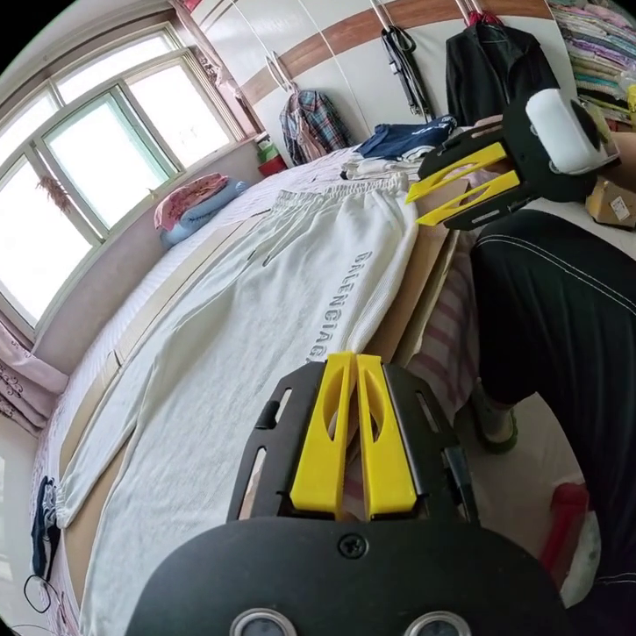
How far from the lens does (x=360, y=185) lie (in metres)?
0.59

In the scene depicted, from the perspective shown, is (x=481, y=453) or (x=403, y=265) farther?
(x=481, y=453)

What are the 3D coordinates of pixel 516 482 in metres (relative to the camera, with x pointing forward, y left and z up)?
(0.548, -0.688, -0.553)

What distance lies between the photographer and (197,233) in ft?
5.98

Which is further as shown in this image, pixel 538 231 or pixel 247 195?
pixel 247 195

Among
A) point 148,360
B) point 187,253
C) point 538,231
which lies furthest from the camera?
point 187,253

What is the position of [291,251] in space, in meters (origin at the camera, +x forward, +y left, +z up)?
(0.517, 0.056, 0.141)

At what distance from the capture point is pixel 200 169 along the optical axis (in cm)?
249.7

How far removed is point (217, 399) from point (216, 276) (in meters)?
0.47

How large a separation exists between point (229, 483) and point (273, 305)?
289 millimetres

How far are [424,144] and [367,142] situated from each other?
338 mm

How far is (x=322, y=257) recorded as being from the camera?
457 millimetres

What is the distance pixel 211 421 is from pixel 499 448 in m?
0.92

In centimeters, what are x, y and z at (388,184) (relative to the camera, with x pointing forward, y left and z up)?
(53.0, -15.6, 31.9)

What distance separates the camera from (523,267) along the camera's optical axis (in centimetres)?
26.0

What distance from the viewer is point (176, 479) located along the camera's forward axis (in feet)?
0.91

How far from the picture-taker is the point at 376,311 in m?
0.29

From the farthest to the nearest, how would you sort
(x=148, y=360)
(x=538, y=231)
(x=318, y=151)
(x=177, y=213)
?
(x=318, y=151), (x=177, y=213), (x=148, y=360), (x=538, y=231)

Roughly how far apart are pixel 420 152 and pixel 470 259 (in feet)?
1.69

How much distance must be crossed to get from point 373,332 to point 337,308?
0.07 meters

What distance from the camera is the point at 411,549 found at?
36 mm

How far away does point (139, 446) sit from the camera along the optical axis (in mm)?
364

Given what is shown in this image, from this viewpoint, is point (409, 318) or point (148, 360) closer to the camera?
point (409, 318)
